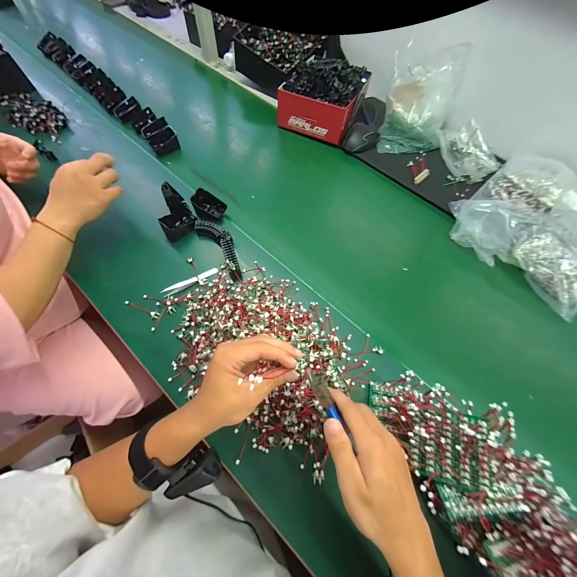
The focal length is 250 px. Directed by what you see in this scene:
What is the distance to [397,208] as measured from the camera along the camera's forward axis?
669 mm

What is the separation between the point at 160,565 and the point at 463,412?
360 mm

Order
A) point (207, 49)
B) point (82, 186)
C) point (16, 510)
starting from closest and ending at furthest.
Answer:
point (16, 510) < point (82, 186) < point (207, 49)

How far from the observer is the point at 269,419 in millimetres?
363

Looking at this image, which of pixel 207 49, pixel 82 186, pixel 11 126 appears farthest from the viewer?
pixel 207 49

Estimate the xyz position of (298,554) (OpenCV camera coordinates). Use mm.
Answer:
(12, 340, 314)

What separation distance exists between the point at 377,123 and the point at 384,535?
0.908 m

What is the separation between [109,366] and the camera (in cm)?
52.1

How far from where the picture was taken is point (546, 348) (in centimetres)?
49.3

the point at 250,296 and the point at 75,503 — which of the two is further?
the point at 250,296

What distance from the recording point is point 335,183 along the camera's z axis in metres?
0.726

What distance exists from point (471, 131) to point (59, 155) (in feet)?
3.580

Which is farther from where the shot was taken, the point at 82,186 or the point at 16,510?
the point at 82,186

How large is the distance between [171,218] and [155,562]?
501 millimetres

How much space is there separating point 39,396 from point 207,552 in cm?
49.2

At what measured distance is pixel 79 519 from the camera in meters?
0.224

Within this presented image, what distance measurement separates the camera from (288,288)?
0.466 metres

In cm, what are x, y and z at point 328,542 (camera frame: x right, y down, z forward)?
(5.1, 32.0, 31.0)

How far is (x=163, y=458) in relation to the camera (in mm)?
260

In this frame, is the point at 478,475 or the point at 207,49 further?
the point at 207,49

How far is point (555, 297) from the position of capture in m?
0.487

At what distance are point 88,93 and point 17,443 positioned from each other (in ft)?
3.341

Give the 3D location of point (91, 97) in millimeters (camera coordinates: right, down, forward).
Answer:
(-581, -564, 726)
